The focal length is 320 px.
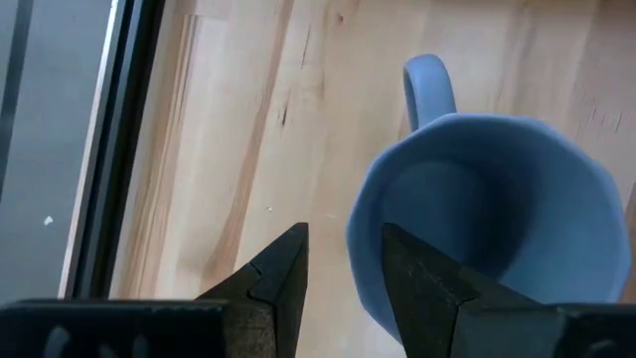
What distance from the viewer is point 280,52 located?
0.216 m

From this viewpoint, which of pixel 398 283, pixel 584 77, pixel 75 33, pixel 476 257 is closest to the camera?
pixel 398 283

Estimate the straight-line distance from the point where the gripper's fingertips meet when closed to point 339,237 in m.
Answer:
0.103

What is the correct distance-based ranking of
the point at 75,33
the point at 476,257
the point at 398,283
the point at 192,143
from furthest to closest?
1. the point at 75,33
2. the point at 192,143
3. the point at 476,257
4. the point at 398,283

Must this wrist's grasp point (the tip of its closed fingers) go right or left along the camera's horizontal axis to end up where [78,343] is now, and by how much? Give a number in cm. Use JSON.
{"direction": "left", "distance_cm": 3.8}

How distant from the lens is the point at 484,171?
139 mm

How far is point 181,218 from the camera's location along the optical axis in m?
0.232

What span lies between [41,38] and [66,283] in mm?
1545

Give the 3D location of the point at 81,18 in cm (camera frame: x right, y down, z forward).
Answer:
(-93.1, -63.8, 124.5)

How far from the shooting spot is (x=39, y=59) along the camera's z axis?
1.287 m

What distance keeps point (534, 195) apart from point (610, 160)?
0.340 feet

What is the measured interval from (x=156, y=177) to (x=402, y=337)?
210mm

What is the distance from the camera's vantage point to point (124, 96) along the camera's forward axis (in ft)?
0.742

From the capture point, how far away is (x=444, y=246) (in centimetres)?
14.5

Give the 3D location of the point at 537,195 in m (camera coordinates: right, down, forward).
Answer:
(0.082, 0.005, 0.121)

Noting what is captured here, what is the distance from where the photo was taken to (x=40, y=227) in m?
1.308

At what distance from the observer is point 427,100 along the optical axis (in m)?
0.121

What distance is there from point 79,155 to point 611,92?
155.2cm

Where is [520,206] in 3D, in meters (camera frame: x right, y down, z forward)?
(0.082, 0.010, 0.131)

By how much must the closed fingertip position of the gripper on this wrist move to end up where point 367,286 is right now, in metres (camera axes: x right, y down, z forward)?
(0.006, 0.018, 0.003)

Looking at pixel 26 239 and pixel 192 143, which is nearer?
pixel 192 143

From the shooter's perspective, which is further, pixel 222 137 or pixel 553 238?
pixel 222 137

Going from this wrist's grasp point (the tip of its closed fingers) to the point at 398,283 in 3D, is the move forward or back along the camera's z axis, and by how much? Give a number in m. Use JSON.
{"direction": "back", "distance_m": 0.021}

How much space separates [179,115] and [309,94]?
0.096 m

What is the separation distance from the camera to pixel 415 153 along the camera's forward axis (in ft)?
0.413

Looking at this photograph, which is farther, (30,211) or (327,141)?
(30,211)

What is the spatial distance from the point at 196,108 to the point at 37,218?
1539 millimetres
